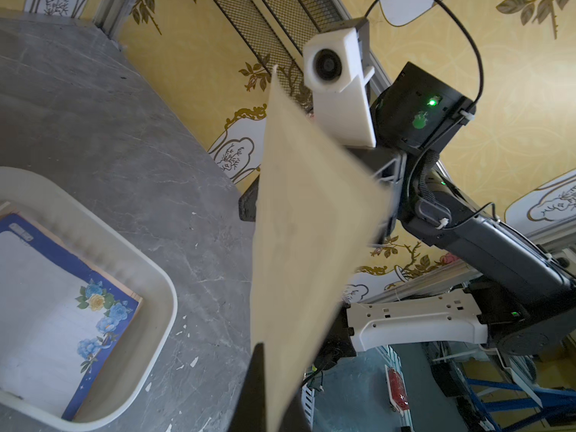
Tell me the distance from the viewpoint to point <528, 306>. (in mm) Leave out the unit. 360
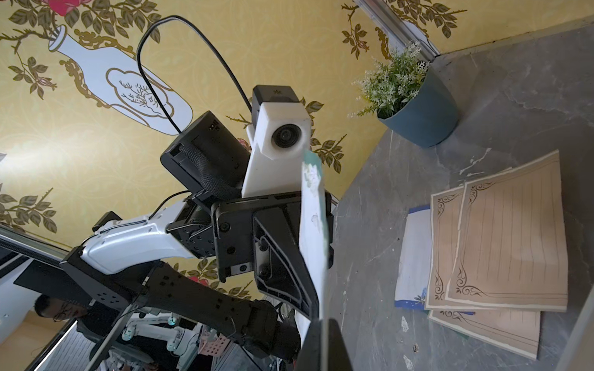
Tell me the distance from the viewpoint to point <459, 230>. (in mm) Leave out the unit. 371
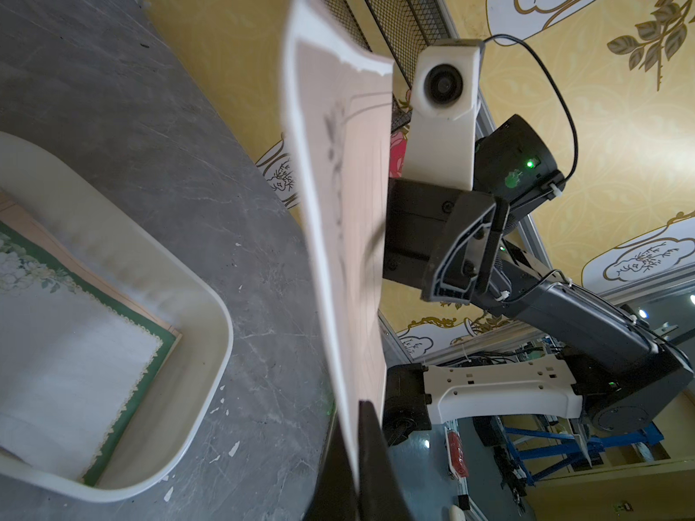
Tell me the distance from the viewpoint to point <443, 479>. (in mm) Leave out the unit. 708
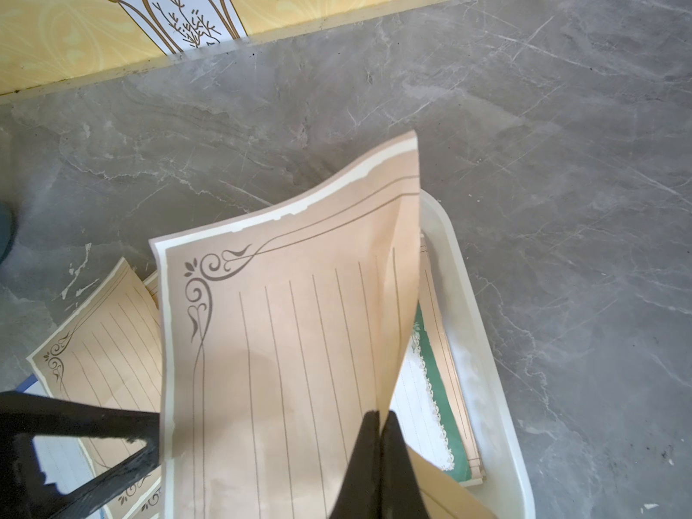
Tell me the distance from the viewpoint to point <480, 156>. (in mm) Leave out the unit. 277
